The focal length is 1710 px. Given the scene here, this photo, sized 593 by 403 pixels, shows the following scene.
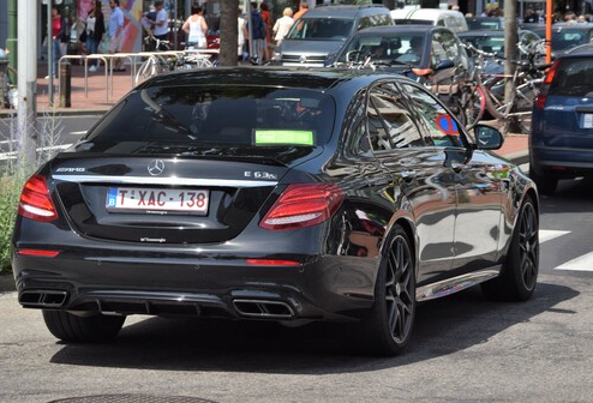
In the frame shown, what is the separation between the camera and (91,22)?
149 ft

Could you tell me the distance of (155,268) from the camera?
7742 millimetres

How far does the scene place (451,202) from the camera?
937cm

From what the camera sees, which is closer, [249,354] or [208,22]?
[249,354]

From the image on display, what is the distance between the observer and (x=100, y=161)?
26.2ft

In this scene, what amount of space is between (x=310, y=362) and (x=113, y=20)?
3885 centimetres

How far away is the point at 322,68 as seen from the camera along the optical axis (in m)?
9.31

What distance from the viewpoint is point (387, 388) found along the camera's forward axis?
7621mm

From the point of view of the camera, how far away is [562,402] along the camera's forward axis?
735 cm

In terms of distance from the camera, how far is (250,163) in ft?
25.6

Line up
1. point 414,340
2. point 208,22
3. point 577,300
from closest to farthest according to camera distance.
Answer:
1. point 414,340
2. point 577,300
3. point 208,22

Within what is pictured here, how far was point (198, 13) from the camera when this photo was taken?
147 ft

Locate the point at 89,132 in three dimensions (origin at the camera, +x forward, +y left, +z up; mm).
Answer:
(8610, 1045, 348)

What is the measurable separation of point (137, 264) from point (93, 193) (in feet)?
1.41

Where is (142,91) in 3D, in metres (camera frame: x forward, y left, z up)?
(8.86, 0.80, 0.57)

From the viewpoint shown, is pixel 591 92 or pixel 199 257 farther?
pixel 591 92

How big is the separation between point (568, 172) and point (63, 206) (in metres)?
10.5

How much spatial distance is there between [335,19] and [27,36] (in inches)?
959

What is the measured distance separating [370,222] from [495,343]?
1312 millimetres

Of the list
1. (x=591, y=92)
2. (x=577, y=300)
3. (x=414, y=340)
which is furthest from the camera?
(x=591, y=92)

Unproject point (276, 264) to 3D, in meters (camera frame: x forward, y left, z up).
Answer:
(7.66, 0.09, -0.28)

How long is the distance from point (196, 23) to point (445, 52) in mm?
15890

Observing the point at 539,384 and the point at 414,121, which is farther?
the point at 414,121
